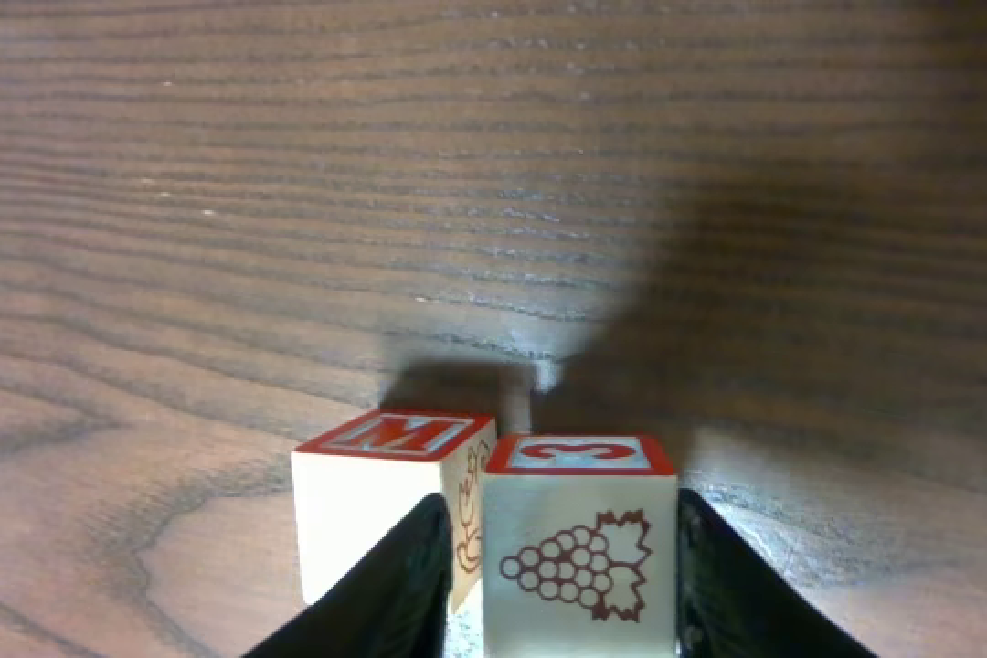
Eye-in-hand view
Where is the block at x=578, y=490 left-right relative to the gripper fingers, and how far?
0.004m to the right

